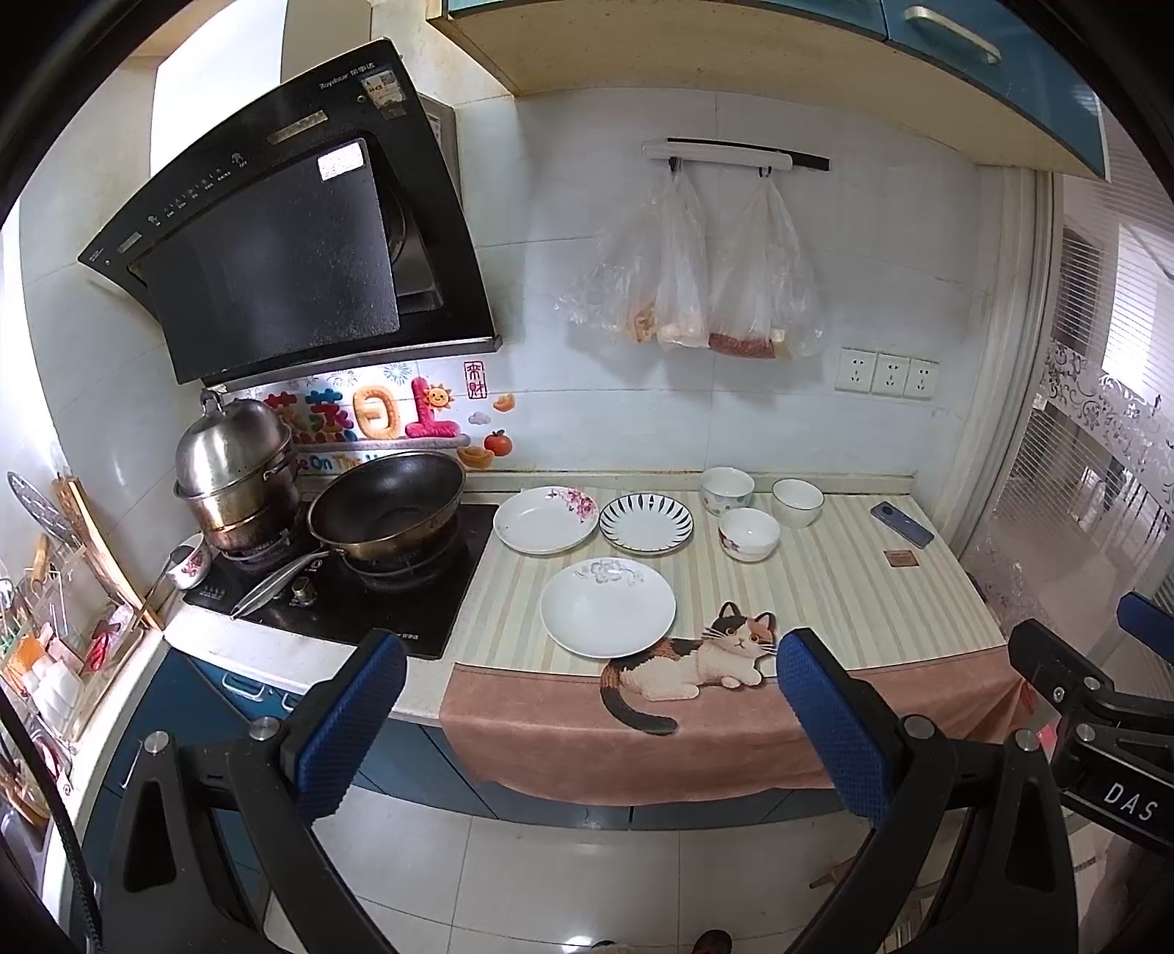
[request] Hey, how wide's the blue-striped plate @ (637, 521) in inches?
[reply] About 7.2 inches
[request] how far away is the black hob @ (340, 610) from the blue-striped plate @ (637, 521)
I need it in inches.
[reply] About 23.5 inches
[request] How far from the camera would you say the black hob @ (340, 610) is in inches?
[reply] About 27.5 inches
